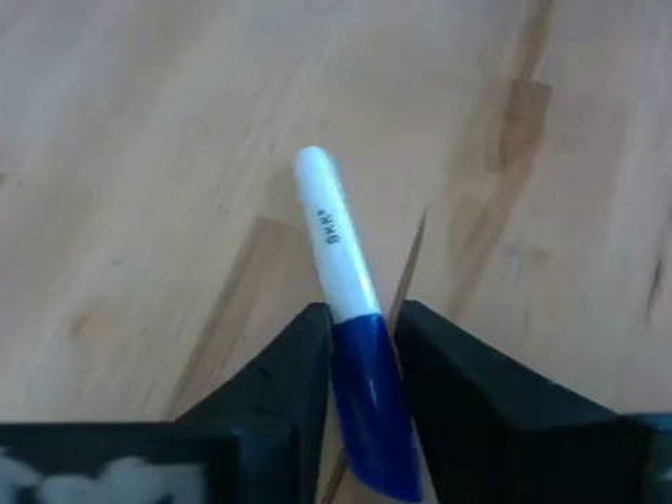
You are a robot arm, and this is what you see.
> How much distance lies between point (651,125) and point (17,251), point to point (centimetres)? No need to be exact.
Approximately 16 centimetres
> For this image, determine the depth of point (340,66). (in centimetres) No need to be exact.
Approximately 12 centimetres
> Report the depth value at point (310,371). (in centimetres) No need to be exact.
Approximately 7 centimetres
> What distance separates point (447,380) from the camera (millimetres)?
Approximately 77 millimetres
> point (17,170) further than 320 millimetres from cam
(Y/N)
N
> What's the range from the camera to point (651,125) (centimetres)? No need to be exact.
Approximately 11 centimetres
